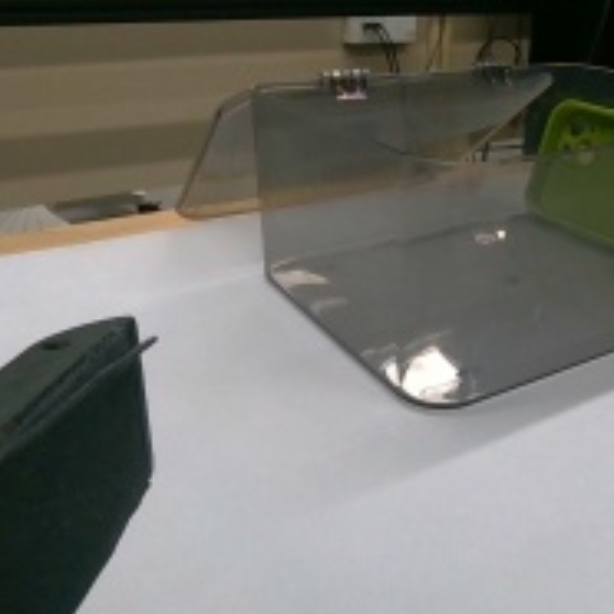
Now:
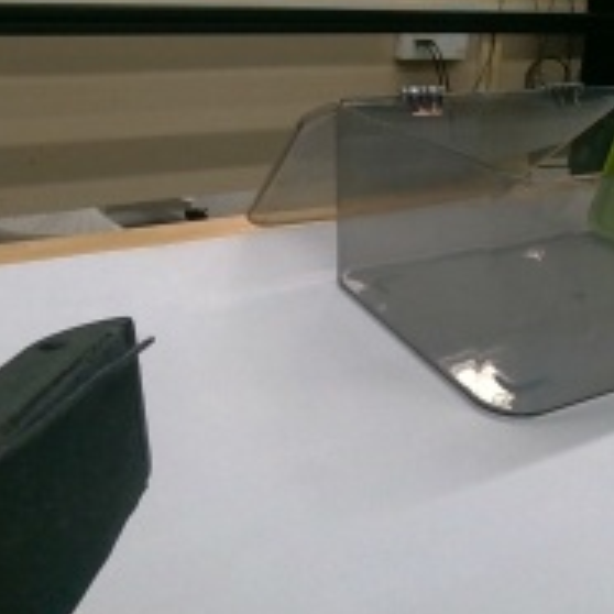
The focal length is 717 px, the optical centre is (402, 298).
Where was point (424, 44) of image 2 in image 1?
[372, 28]
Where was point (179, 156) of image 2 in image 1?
[125, 150]
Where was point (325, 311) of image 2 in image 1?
[250, 307]
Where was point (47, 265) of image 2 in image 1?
out of view
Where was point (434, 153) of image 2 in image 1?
[345, 139]
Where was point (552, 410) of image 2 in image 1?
[479, 400]
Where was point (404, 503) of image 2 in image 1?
[319, 507]
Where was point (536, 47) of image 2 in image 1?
[486, 28]
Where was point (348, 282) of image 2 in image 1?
[275, 275]
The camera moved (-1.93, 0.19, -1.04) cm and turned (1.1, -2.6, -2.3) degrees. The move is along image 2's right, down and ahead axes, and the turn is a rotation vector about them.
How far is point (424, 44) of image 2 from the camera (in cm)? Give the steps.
Match in image 1: (372, 28)
Lens distortion: small
Without the rotation = (372, 28) rotated by (-1.1, 2.6, 2.3) degrees = (415, 43)
Disparity in x = 415 - 424 = -9 px, too small to triangulate
Depth by eye: about 156.7 cm
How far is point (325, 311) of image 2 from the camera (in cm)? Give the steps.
Match in image 1: (250, 307)
Lens distortion: small
Without the rotation = (250, 307) rotated by (-1.1, 2.6, 2.3) degrees = (283, 315)
Disparity in x = 283 - 325 = -42 px
Pixels from centre = 283 - 402 = -119 px
Depth = (focal length * move right - pixels from centre * move ahead) / disparity = (717 * (-1.93) - (-119) * (-1.04)) / (-42) = (-1383.81 - 123.76) / (-42) = -1507.57 / (-42) = 35.9 cm
